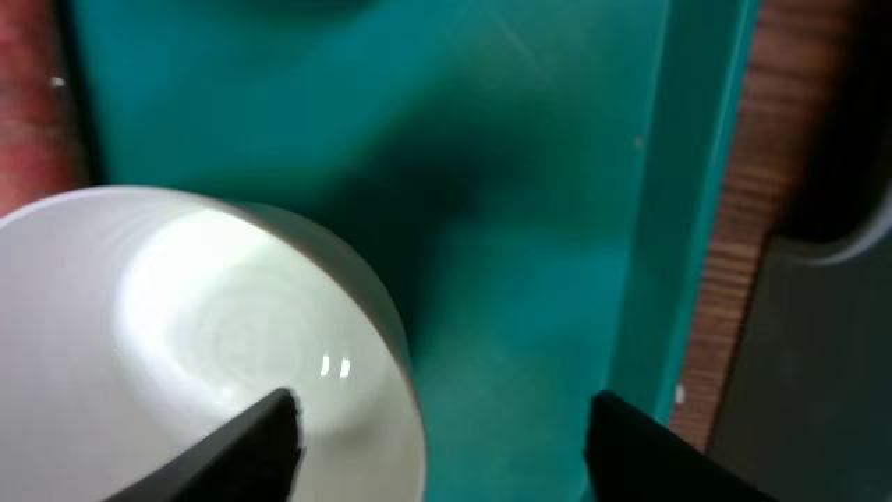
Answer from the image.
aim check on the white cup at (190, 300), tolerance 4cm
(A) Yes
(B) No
(B)

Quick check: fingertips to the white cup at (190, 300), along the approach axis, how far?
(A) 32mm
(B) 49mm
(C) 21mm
(B)

